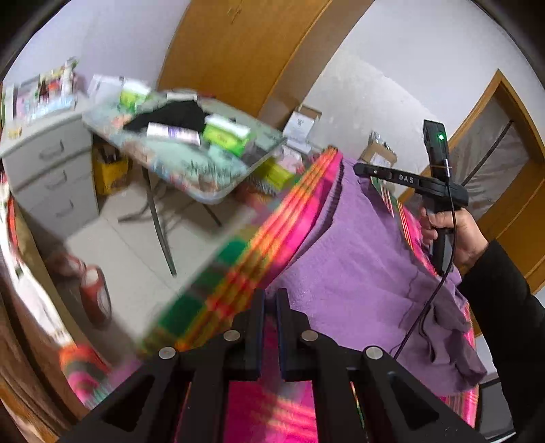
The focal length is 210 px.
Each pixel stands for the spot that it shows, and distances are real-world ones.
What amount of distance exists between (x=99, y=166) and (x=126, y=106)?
1.370 feet

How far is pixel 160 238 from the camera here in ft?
2.55

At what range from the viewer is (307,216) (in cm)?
28.2

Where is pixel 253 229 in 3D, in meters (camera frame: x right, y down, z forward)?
(-0.018, -0.010, 0.223)

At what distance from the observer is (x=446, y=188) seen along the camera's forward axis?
0.19 metres

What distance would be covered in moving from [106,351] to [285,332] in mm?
817

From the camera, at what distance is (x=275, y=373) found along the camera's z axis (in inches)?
5.31

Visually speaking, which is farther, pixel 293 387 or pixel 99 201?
pixel 99 201

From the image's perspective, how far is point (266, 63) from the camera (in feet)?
2.27

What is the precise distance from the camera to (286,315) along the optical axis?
0.09 meters

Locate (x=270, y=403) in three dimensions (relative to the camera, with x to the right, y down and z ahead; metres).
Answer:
(0.000, 0.120, 0.118)

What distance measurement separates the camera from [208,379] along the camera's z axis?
5.3 cm

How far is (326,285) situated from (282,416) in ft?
0.39

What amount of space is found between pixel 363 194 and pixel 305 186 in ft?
0.32

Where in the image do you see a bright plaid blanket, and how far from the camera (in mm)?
[238,273], 181 mm

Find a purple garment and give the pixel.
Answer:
(358, 269)

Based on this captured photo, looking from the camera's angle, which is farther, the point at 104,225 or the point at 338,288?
the point at 104,225

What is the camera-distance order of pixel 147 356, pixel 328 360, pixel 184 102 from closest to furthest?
pixel 328 360
pixel 147 356
pixel 184 102

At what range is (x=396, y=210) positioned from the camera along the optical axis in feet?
1.76
